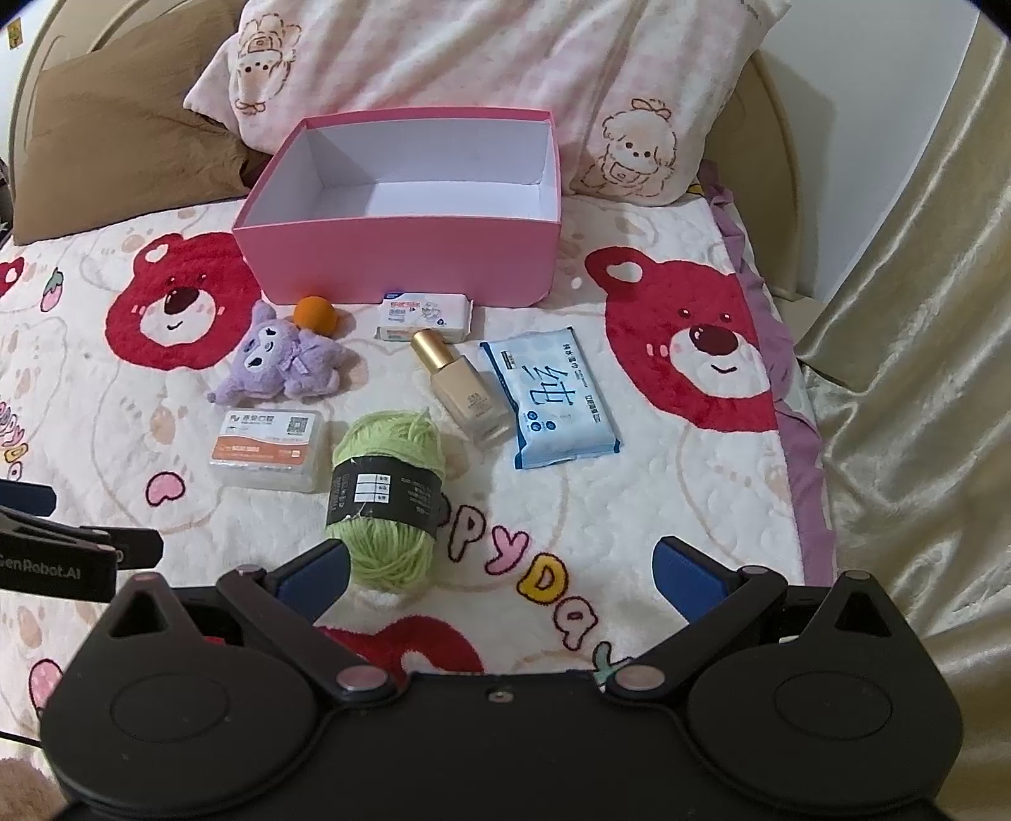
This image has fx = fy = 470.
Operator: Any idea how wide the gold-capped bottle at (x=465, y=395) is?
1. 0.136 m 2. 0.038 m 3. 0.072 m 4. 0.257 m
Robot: 2
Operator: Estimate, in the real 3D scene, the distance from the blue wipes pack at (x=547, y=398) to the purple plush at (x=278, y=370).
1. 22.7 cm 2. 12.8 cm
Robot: 1
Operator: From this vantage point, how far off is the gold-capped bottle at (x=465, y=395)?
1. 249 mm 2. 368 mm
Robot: 2
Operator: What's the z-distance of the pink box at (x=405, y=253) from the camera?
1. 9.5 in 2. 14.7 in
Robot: 2
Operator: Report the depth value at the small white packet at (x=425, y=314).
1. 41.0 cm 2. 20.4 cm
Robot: 1
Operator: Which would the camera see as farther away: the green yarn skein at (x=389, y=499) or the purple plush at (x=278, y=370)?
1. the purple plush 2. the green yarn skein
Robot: 1
